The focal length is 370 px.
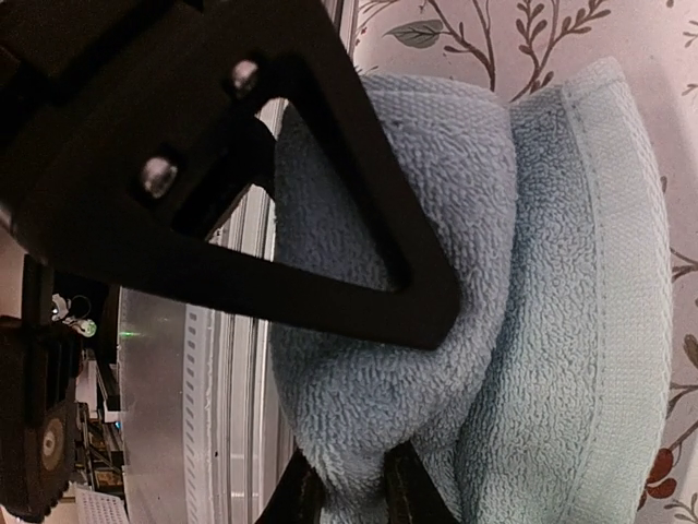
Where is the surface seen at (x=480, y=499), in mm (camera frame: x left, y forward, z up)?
(-37, 86, -68)

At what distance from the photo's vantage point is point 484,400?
3.52 inches

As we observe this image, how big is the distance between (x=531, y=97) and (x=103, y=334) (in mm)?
965

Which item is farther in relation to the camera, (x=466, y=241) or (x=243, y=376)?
(x=243, y=376)

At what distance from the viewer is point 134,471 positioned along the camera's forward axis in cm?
44.6

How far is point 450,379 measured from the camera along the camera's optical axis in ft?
0.258

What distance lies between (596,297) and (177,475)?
35.7 cm

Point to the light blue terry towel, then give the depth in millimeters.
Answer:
(567,273), 83 millimeters

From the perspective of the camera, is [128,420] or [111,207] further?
[128,420]

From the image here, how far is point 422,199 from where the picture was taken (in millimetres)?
78

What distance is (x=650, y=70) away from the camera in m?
0.068

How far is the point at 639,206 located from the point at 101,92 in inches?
4.41

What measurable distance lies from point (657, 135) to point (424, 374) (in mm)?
84

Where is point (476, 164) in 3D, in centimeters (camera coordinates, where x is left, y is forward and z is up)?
(-2.8, 7.9, 2.1)

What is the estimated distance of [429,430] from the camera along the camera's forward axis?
85 mm

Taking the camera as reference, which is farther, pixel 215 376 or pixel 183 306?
pixel 183 306

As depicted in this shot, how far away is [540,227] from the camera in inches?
3.51

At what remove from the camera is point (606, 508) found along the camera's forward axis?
6.3 cm
